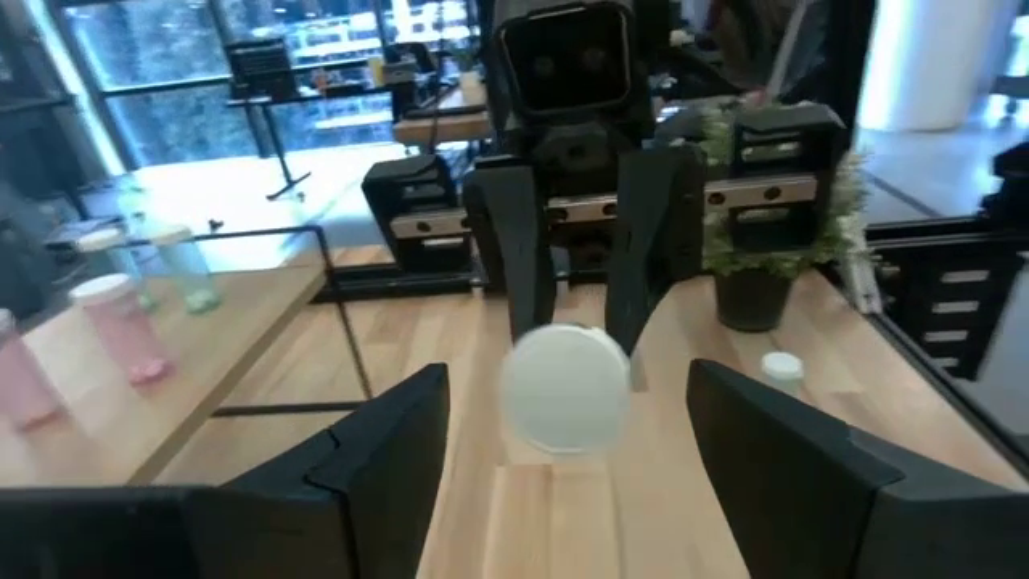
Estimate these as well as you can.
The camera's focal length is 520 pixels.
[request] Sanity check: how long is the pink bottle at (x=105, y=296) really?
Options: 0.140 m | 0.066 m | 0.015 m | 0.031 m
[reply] 0.066 m
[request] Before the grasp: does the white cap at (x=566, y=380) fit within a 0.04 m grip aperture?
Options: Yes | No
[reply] Yes
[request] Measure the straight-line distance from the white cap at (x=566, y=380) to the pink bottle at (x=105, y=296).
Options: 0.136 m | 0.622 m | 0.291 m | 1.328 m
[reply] 0.291 m
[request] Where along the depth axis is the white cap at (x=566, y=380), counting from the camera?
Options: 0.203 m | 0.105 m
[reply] 0.105 m
